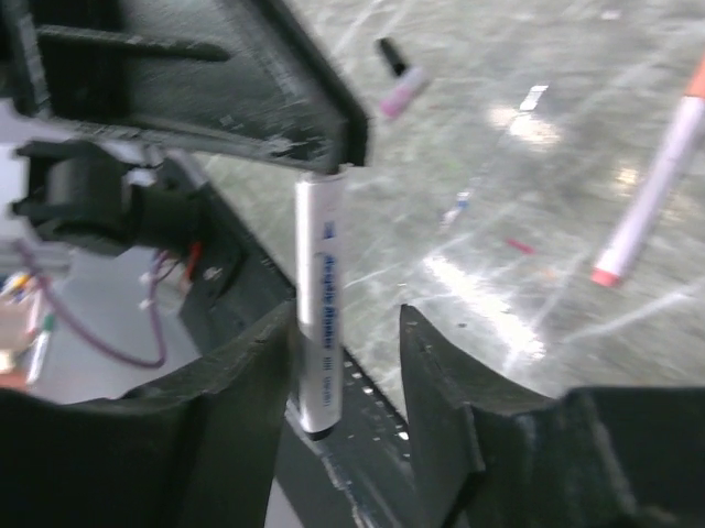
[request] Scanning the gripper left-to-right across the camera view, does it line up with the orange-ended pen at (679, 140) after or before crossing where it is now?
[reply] after
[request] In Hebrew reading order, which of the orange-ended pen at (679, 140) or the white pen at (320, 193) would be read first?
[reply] the orange-ended pen
